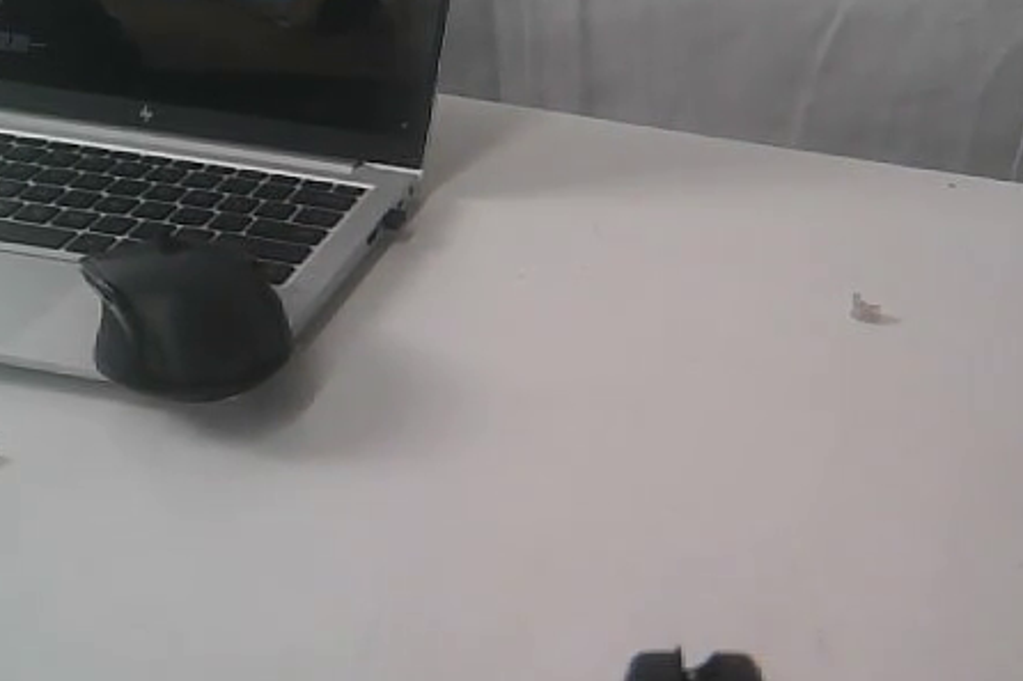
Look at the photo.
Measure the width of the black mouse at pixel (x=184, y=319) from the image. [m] Approximately 0.069 m.
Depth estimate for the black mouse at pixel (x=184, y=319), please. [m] I'd say 0.421 m.
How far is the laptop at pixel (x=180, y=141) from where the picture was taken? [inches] Roughly 23.8 in from the viewpoint.
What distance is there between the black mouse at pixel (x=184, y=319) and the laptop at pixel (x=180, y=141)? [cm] Close to 23.0 cm.
